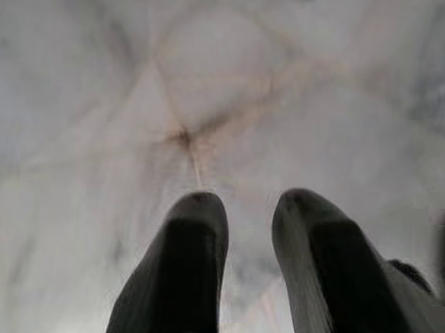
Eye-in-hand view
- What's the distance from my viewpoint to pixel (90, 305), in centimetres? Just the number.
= 69.5
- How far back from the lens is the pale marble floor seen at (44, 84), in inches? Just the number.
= 30.1
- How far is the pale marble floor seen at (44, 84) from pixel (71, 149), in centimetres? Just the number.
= 14.6
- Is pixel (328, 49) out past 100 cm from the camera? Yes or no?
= no
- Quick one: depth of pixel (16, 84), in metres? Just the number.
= 0.783
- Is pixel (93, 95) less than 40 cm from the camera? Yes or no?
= no
